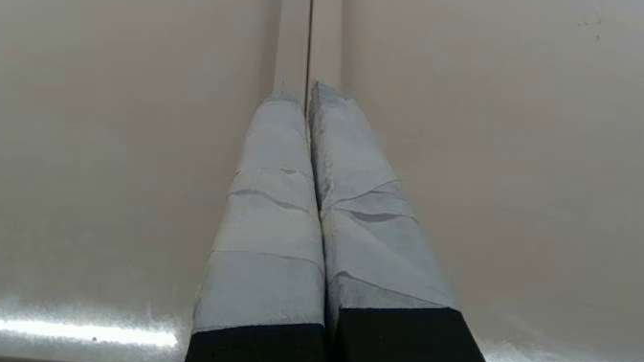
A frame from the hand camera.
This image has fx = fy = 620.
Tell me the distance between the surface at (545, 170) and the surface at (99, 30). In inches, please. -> ~8.8 in
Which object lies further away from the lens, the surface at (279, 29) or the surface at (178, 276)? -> the surface at (279, 29)
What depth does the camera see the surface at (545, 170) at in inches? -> ~11.3 in
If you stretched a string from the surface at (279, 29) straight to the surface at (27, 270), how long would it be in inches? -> ~6.2 in
